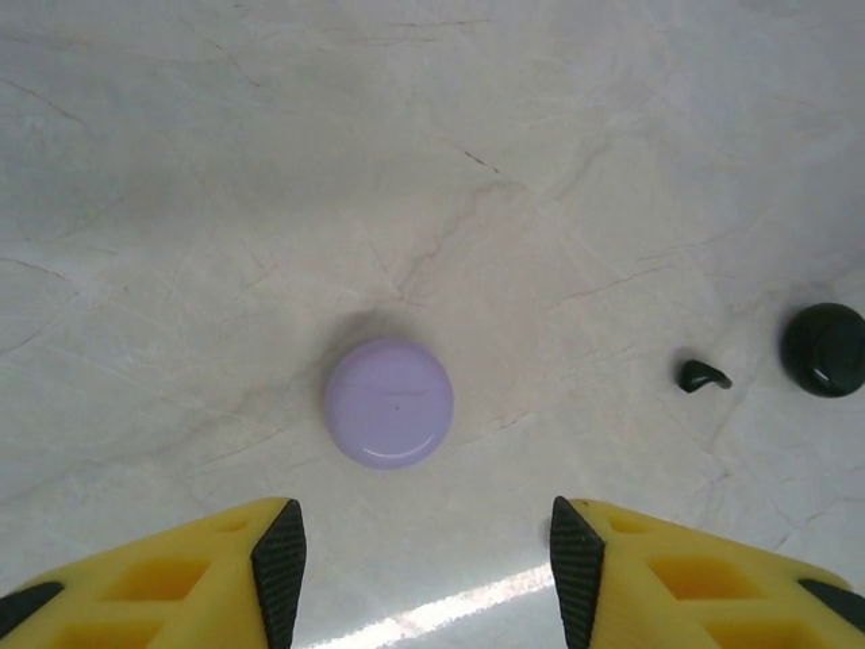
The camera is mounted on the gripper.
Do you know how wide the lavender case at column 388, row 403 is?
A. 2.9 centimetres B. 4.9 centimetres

B. 4.9 centimetres

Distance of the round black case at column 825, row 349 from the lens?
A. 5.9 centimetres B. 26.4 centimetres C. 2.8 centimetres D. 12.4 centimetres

B. 26.4 centimetres

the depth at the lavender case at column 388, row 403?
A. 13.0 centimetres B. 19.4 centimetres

B. 19.4 centimetres

